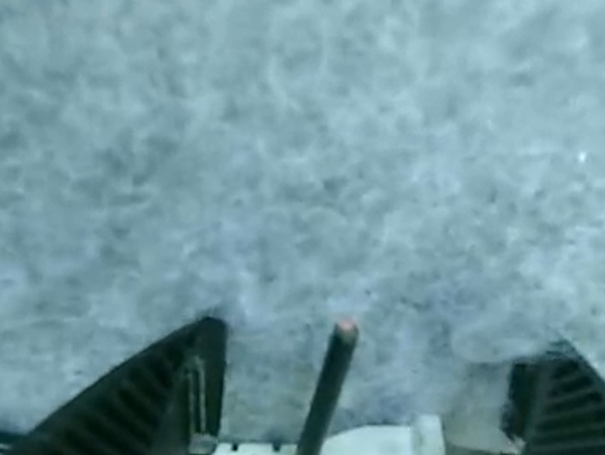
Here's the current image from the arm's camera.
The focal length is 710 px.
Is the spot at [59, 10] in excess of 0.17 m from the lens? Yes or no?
no
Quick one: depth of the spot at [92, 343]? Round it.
roughly 12 cm
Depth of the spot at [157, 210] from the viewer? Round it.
roughly 11 cm
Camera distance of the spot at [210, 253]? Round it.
roughly 11 cm
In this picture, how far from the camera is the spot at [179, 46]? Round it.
roughly 9 cm
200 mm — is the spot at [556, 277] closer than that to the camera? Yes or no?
yes
